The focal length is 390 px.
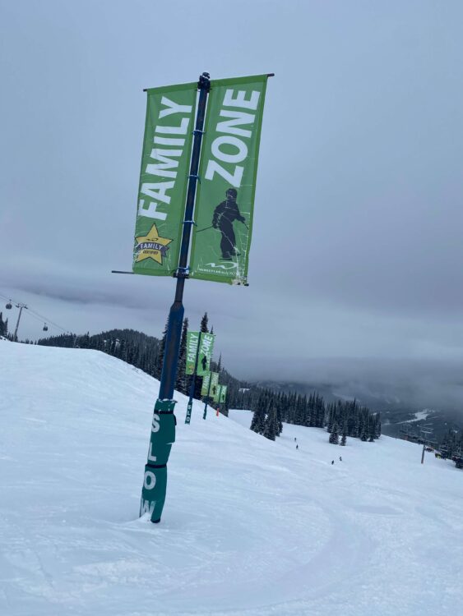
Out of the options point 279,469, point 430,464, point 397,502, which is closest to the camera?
point 397,502

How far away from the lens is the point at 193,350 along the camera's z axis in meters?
28.3

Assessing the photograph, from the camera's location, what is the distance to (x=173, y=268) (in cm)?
626

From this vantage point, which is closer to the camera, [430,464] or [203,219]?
[203,219]

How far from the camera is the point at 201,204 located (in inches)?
249

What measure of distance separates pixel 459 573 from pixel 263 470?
6.53m

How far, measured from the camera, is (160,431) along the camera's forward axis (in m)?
5.55

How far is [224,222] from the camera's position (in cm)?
629

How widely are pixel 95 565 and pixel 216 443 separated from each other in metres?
11.6

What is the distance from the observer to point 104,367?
28.1m

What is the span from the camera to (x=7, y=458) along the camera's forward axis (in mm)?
8094

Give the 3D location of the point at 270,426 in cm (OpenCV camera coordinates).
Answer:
(757, 2279, 7462)

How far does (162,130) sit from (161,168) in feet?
2.25

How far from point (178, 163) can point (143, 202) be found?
0.87 meters

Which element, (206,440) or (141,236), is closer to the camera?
(141,236)

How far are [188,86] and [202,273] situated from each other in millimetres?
3190

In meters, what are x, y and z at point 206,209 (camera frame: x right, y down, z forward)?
(-0.40, -1.59, 6.31)

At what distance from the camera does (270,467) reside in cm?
1209

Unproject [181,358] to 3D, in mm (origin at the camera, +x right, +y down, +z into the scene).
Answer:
(-7796, 7860, 60469)

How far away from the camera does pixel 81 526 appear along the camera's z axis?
15.8 feet

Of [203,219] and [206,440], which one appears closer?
[203,219]

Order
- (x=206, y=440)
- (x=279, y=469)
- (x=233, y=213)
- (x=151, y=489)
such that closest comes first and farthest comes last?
(x=151, y=489), (x=233, y=213), (x=279, y=469), (x=206, y=440)

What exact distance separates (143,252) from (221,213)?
1442 millimetres
